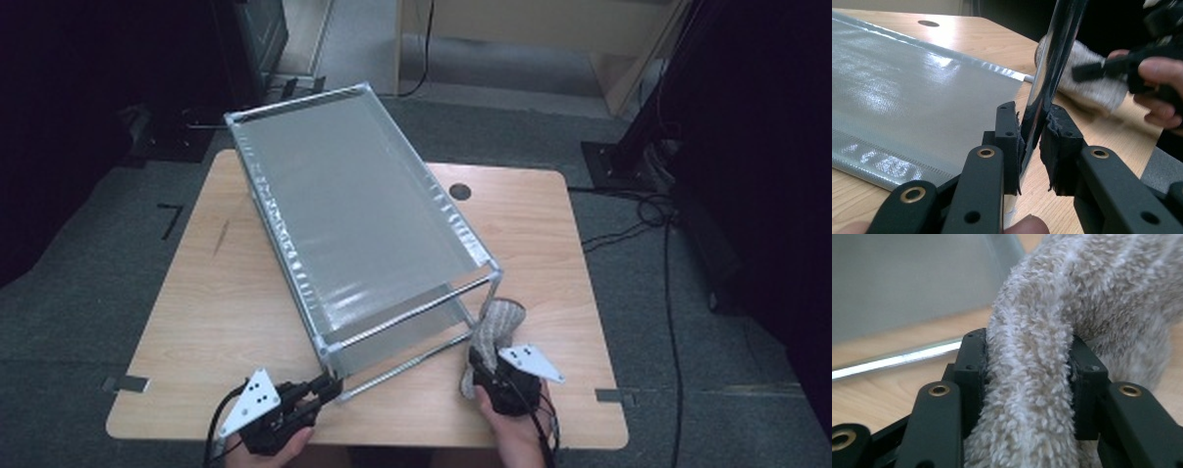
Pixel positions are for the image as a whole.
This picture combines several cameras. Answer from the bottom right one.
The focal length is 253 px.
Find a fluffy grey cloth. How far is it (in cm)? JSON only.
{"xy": [1079, 314], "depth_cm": 9.2}
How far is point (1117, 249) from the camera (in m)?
0.09
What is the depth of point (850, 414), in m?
0.14
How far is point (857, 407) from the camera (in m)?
0.15
